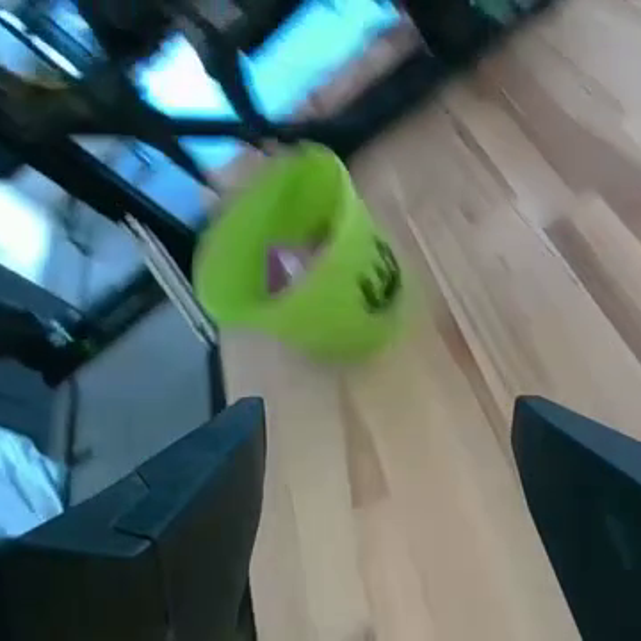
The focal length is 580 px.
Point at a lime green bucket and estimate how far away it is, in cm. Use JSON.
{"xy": [332, 314], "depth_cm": 41.0}
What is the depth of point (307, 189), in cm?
46.4
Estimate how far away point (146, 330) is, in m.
0.705
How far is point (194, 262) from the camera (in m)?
0.643
